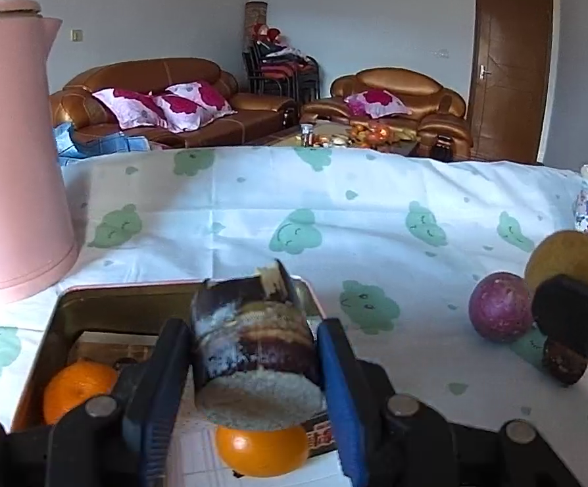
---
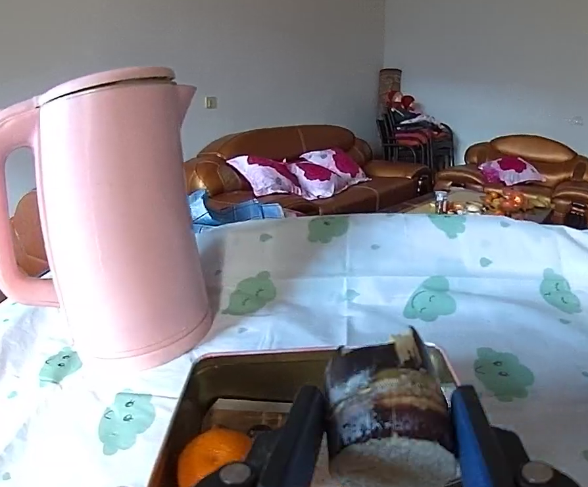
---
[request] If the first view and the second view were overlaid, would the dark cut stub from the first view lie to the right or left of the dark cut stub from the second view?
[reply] left
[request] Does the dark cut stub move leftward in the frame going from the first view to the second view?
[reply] no
